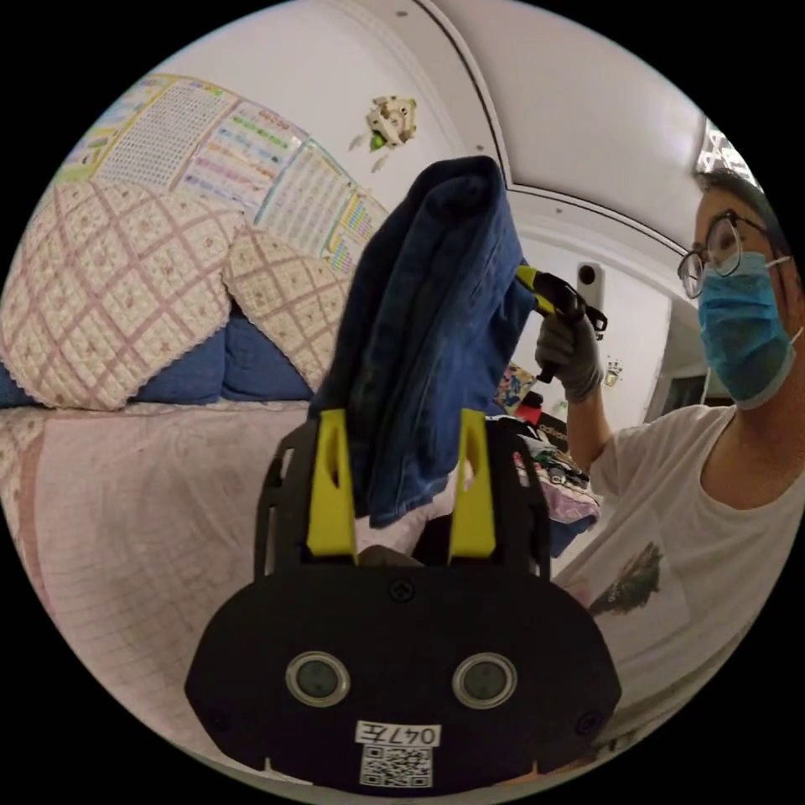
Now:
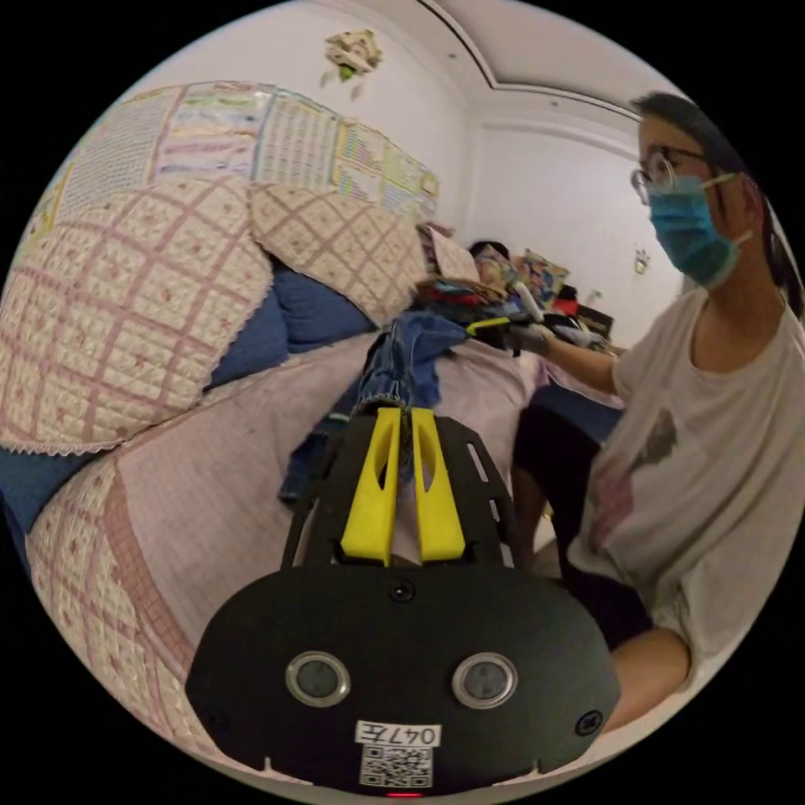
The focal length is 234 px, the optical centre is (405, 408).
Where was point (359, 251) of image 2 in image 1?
[319, 320]
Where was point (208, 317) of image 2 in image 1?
[153, 336]
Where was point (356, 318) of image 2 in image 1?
[295, 383]
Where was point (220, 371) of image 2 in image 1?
[148, 390]
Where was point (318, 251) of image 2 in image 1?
[277, 308]
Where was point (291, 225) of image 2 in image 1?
[261, 277]
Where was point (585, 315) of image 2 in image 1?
[548, 424]
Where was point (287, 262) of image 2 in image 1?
[244, 310]
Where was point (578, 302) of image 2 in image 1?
[542, 410]
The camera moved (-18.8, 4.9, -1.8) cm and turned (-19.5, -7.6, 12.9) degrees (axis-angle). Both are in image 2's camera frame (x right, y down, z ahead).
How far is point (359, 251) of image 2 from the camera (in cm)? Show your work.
Same point in image 1: (319, 320)
Lens distortion: too large to triangulate
Estimated depth ≈ 88.4 cm
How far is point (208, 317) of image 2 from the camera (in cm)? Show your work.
Same point in image 1: (153, 336)
Lens distortion: too large to triangulate
Estimated depth ≈ 45.1 cm
